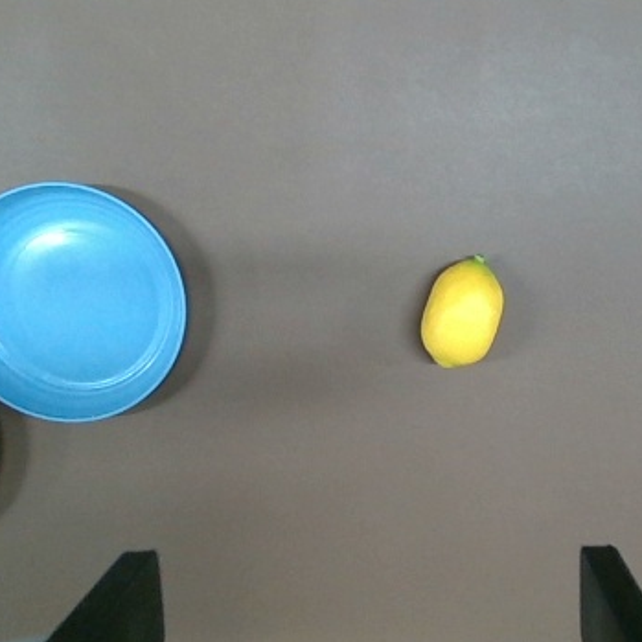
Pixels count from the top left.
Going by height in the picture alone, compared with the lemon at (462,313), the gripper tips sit lower.
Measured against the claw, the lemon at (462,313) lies right.
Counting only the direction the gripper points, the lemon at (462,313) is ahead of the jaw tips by 37.8 centimeters.
